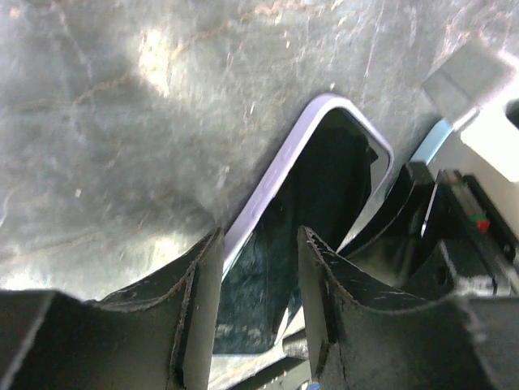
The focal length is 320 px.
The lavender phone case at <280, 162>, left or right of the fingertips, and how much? 0.9 cm to the right.
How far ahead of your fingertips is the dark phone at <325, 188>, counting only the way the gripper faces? Roughly 3.0 cm ahead of the tips.
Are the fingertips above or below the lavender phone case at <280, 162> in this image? In the image, the fingertips are below the lavender phone case at <280, 162>.
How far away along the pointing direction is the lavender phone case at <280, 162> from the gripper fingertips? Around 2.7 cm forward.
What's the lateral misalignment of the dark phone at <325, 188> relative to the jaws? 3.4 cm to the right or so.
